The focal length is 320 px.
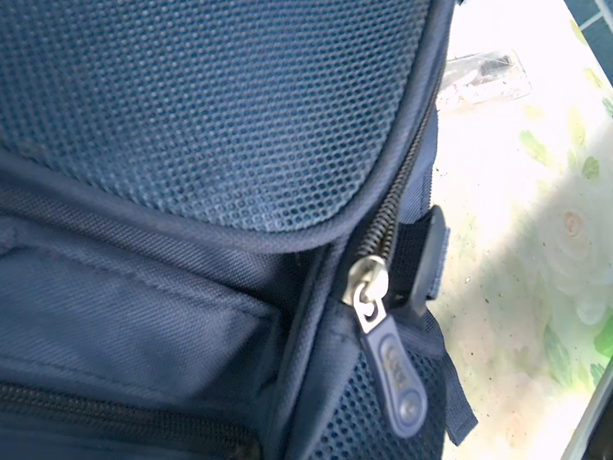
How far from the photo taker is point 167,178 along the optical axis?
0.217 feet

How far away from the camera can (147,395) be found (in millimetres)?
86

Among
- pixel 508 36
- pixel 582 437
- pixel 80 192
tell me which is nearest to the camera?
pixel 80 192

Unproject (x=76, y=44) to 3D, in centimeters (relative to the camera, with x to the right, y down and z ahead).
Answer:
(-4.9, -3.7, 6.6)

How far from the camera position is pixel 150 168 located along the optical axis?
6.6 cm

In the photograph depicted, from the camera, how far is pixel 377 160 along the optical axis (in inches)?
3.36

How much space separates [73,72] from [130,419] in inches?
3.34

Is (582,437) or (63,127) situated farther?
(582,437)

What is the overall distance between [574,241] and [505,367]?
16.3cm

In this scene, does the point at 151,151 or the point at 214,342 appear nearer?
the point at 151,151

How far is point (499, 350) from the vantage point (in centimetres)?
26.3

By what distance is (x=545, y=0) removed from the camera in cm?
43.3

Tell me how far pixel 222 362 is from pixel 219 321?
0.012 metres

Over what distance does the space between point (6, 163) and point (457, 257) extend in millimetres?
276

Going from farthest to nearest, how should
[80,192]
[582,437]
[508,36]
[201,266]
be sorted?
[508,36] > [582,437] > [201,266] > [80,192]

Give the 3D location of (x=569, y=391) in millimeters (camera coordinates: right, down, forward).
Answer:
(225, 131, 291)

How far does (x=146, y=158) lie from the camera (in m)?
0.066

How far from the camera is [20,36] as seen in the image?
62 millimetres

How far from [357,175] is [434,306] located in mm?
191

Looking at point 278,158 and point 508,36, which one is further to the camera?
point 508,36

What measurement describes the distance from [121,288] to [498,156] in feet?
1.111

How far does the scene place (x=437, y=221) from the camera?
0.350 ft

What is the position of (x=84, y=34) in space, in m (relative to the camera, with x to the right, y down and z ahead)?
(-0.048, -0.039, 0.067)
